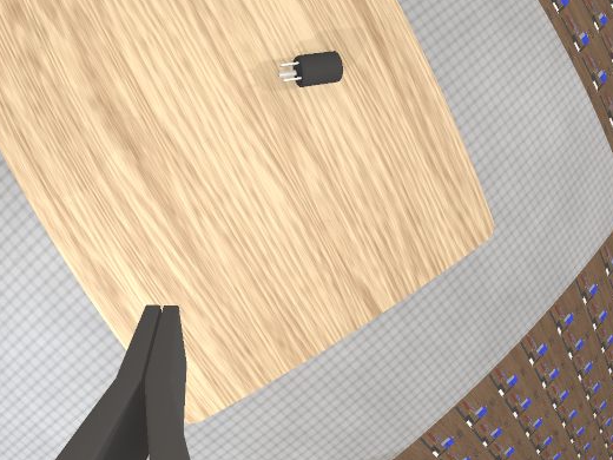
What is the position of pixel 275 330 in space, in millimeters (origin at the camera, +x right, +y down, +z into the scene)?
(-28, 93, 425)

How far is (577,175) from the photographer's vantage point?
499mm

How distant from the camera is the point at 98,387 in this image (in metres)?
0.390

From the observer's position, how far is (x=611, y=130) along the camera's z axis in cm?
139.5

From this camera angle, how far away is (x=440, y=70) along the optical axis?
425mm

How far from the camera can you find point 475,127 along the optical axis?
447 millimetres

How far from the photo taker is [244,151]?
387 millimetres

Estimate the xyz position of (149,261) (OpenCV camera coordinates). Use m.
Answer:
(-0.134, 0.027, 0.382)

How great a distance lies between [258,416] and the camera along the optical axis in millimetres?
440

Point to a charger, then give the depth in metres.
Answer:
(315, 69), 0.358 metres

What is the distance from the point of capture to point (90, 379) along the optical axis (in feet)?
1.269
